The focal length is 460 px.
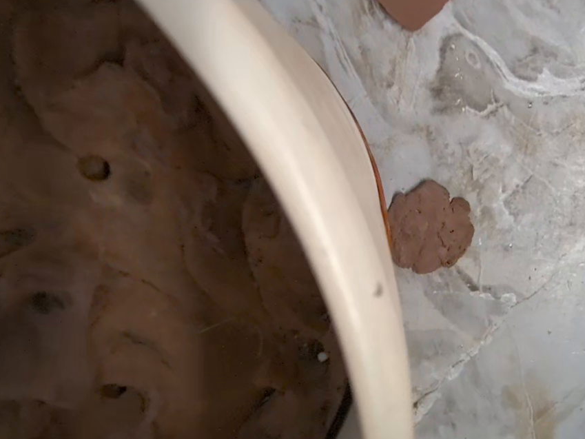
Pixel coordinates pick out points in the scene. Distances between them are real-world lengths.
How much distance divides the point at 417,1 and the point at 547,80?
0.070 meters

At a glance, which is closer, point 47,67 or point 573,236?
point 47,67

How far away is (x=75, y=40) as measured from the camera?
119 millimetres

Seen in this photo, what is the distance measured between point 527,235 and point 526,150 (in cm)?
4.1

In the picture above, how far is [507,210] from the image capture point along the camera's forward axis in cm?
21.7

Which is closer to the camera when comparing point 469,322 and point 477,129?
point 477,129

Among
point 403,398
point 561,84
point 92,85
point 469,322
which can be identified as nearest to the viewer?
point 403,398

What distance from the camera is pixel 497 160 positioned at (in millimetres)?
212

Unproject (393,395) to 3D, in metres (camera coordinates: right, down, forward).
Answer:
(0.014, 0.023, 0.063)

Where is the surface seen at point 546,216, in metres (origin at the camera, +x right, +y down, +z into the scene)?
(0.129, -0.002, 0.214)

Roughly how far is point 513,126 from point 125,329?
0.180 m

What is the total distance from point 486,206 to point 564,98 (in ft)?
0.199

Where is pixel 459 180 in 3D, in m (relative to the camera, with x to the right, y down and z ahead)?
(0.083, -0.018, 0.218)

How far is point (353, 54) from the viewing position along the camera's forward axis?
0.703 ft

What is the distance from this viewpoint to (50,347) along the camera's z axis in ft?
0.435

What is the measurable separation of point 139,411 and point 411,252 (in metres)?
0.140

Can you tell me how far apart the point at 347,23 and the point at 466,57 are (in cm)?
5.7

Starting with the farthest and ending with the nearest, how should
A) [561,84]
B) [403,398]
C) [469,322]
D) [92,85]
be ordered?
[469,322] > [561,84] > [92,85] > [403,398]

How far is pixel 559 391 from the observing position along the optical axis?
234mm

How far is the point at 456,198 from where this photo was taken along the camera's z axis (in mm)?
219

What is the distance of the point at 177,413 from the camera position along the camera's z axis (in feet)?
0.446

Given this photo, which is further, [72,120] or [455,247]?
[455,247]

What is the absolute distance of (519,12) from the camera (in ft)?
0.643
